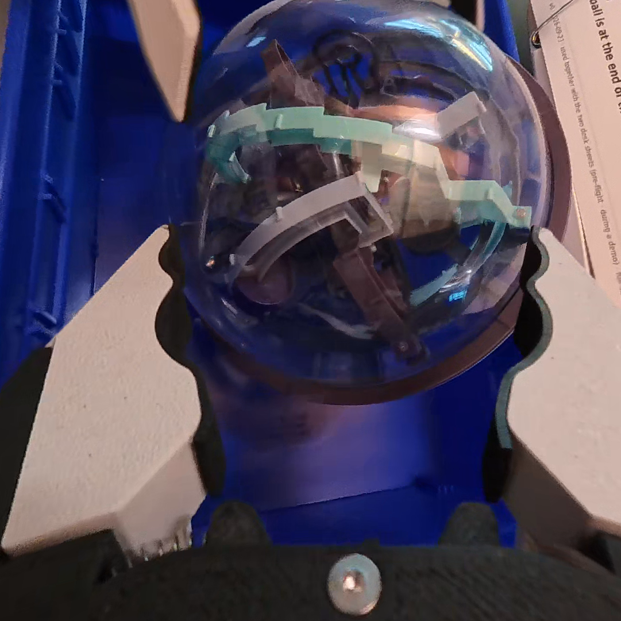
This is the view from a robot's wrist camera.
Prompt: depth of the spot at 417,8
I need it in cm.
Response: 14.0 cm

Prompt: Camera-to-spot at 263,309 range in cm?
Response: 14.4 cm

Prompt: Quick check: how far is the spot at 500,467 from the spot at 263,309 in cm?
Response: 8.6 cm

